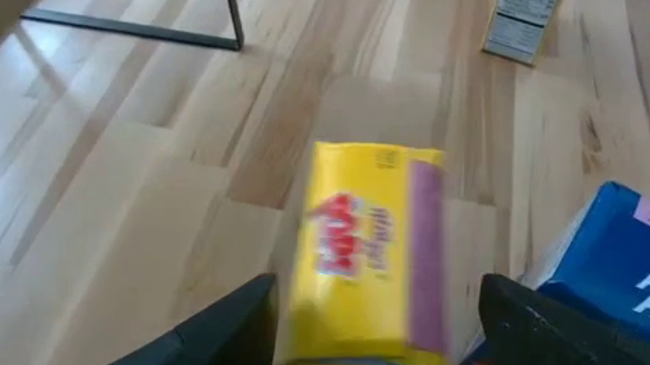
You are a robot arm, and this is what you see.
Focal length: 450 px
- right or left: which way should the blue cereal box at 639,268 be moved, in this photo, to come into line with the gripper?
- left
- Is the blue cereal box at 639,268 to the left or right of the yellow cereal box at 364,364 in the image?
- right
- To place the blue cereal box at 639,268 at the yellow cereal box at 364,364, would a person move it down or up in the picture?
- down
